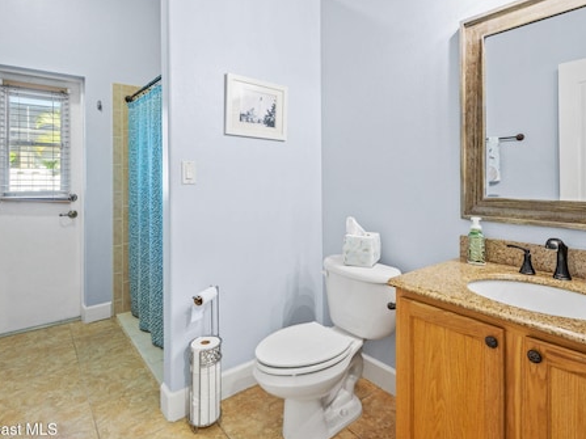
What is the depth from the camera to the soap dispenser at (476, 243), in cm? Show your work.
Opposite edges: (476, 216), (476, 264)
Real span parallel to the image plane ~ 20.8 cm
Apparent span = 264 - 216 = 48 px
Focal length ~ 350 px
Distance = focal length * real span / apparent span = 350 * 20.8 / 48 = 151.7 cm
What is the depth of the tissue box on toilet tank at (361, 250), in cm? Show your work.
Opposite edges: (342, 249), (380, 249)
Real span parallel to the image plane ~ 19.7 cm
Apparent span = 380 - 342 = 38 px
Distance = focal length * real span / apparent span = 350 * 19.7 / 38 = 181.4 cm
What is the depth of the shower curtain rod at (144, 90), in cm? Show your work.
Opposite edges: (124, 101), (162, 77)
Real span parallel to the image plane ~ 34.5 cm
Apparent span = sqrt((162 - 124)**2 + (101 - 77)**2) = 45 px
Distance = focal length * real span / apparent span = 350 * 34.5 / 45 = 268.3 cm
